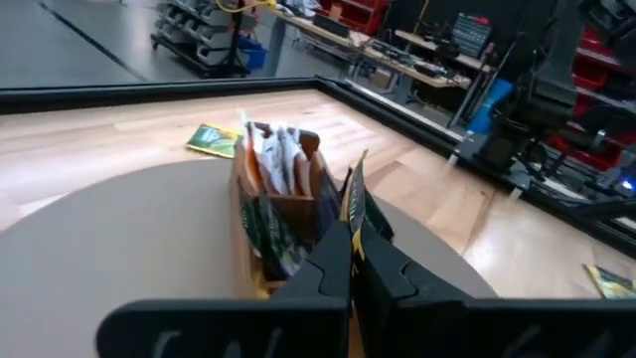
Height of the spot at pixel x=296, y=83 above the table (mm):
17
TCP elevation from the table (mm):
111
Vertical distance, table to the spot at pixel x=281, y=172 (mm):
62
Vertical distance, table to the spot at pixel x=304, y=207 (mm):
47
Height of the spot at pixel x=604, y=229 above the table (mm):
16
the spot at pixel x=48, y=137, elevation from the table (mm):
0
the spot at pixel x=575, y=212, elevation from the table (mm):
18
